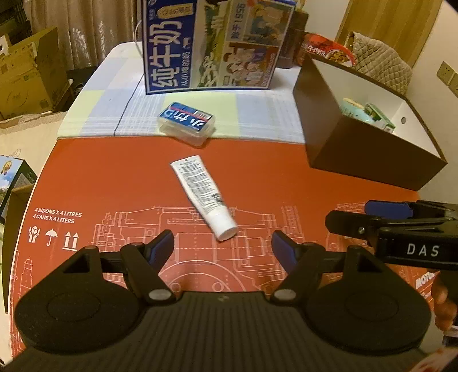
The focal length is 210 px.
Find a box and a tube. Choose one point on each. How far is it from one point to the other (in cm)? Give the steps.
Box: at (369, 160), depth ≈ 30.8 cm
Tube: at (204, 195), depth ≈ 27.1 cm
Difference in the image plane ≈ 28.5 cm
Depth difference = 30.8 - 27.1 = 3.7 cm
Total distance = √(difference in the image plane² + depth difference²) = √(28.5² + 3.7²) = 28.7 cm
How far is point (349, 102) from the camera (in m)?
0.429
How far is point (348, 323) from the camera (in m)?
0.042
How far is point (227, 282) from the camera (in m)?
0.227
